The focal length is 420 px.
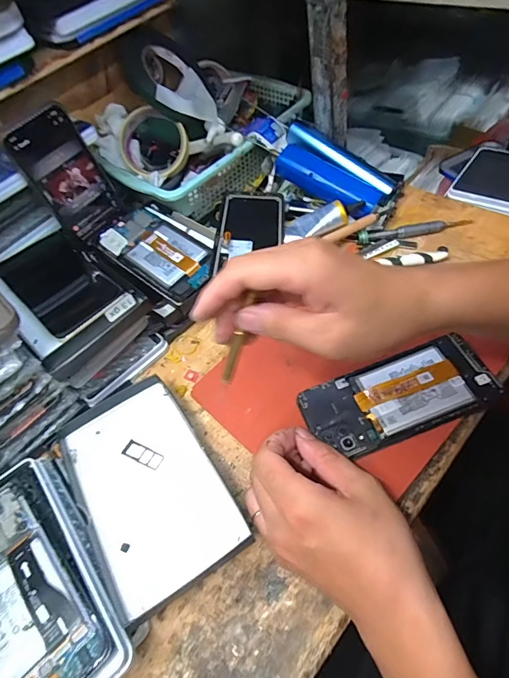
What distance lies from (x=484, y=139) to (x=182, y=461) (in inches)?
22.82

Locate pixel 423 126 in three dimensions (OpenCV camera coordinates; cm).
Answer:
(30.1, -38.0, 74.9)

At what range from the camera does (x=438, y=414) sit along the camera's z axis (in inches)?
13.51

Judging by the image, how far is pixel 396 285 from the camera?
0.251 m

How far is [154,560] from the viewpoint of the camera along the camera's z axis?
1.004 feet

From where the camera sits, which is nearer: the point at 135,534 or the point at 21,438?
the point at 135,534

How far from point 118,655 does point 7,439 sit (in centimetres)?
20.6

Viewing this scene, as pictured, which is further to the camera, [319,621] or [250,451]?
[250,451]

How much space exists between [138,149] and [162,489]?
460mm

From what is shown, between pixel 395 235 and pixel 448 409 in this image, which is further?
pixel 395 235

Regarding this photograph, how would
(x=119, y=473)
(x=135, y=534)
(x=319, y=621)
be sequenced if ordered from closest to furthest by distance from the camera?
(x=319, y=621) < (x=135, y=534) < (x=119, y=473)

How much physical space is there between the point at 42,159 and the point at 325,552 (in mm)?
445

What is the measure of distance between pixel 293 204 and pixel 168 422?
31.5cm

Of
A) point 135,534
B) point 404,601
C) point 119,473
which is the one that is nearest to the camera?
point 404,601

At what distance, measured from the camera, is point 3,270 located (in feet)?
1.531

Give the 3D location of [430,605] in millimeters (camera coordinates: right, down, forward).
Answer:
(103, 156, 246)

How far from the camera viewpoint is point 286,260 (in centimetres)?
24.3

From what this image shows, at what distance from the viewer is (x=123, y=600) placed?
286 millimetres

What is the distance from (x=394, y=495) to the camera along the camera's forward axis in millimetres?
322

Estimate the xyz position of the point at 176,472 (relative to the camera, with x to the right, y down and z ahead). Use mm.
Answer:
(-65, 111, 348)

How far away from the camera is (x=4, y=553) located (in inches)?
12.15

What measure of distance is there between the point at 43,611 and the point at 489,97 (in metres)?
0.967

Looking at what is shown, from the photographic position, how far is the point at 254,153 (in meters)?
0.545
